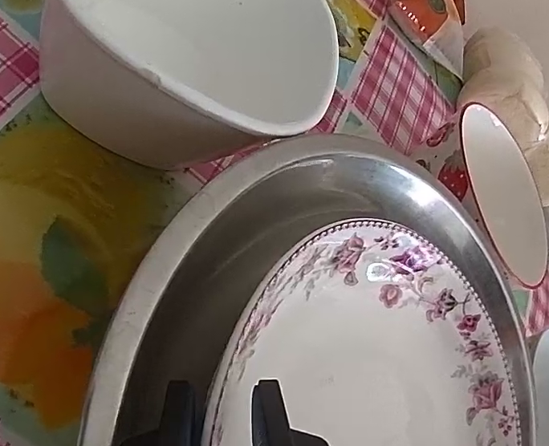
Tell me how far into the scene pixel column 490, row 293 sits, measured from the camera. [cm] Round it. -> about 22 centimeters
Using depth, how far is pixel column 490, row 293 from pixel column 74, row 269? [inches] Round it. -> about 7 inches
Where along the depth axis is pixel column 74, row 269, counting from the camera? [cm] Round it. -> about 16 centimeters
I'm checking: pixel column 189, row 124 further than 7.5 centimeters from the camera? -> yes
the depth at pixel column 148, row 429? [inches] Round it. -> about 4 inches
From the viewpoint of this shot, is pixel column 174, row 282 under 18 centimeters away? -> yes
